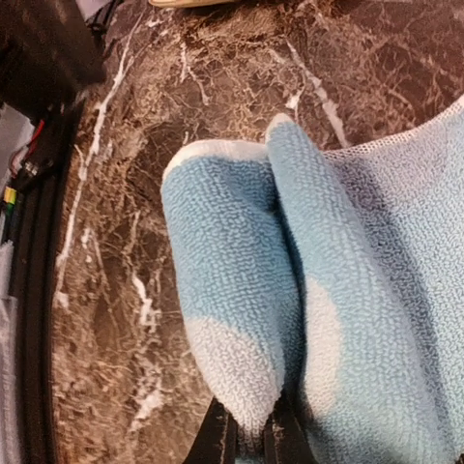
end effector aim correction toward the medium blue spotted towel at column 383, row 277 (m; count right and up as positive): [+0.034, +0.043]
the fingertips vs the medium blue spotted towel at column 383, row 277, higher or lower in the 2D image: lower
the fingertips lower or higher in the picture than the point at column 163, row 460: higher
